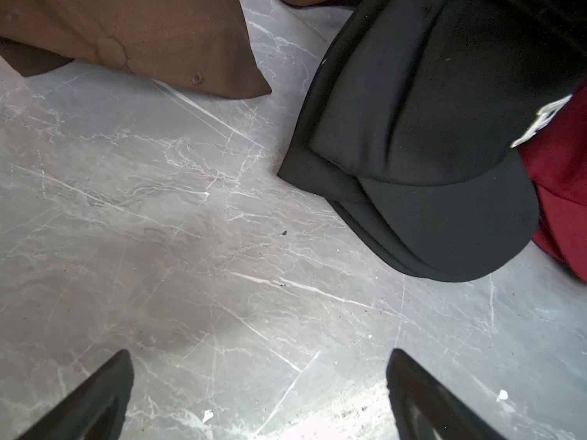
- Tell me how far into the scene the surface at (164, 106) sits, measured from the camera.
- It's about 9.0 in away.
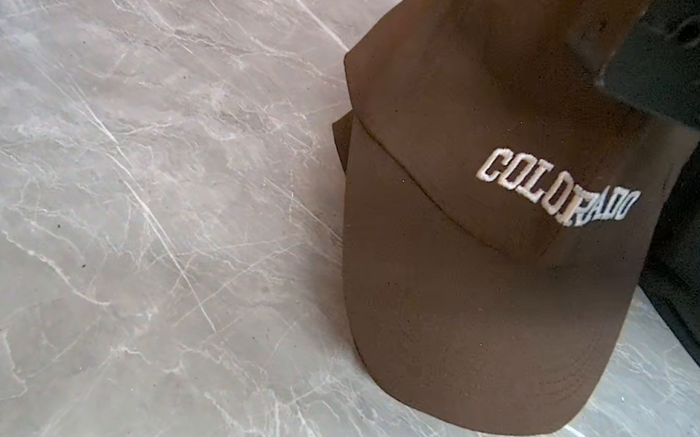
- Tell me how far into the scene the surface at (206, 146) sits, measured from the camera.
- It's about 13.6 in away.
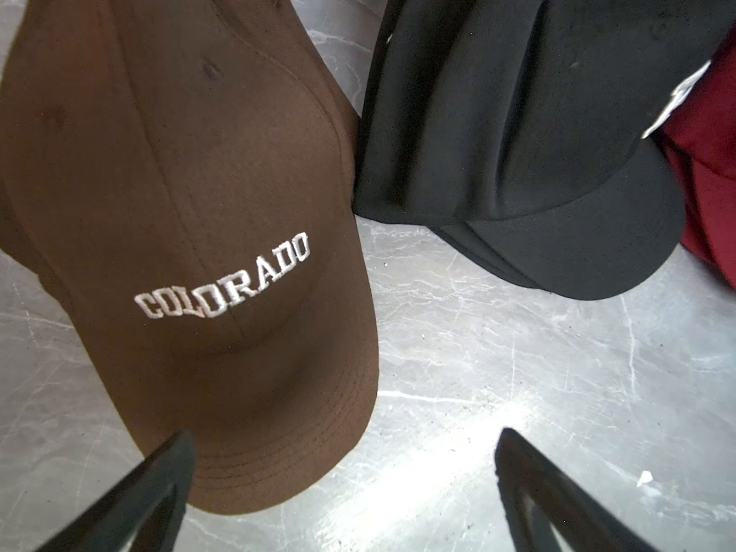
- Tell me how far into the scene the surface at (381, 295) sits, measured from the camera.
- It's about 8.5 in away.
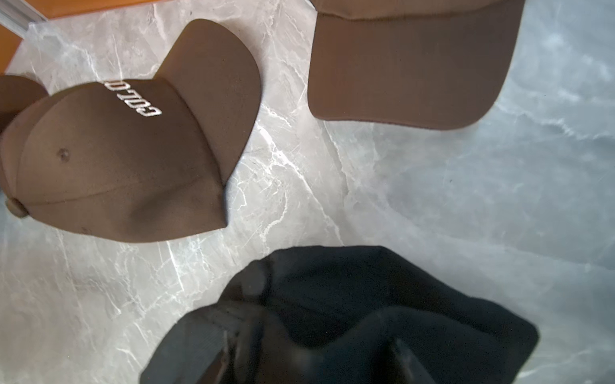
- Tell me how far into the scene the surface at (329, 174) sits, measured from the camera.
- It's about 8.6 in away.
